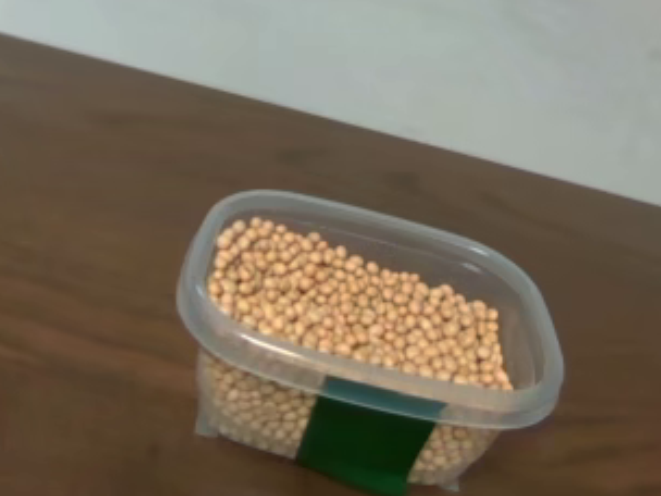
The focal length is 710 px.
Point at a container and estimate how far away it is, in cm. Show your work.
Position in the image: (248, 360)
Opposite edges: (177, 298), (560, 388)
Size in pixels = √((560 − 177)² + (388 − 298)²) = 393 px
Physical size ≈ 14.9 cm
Distance from the camera = focal length × physical size ÷ size in pixels = 710 × 14.9 ÷ 393 = 26.9 cm
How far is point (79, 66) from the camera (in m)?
0.583
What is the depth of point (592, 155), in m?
0.640
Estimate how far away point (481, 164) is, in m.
0.630
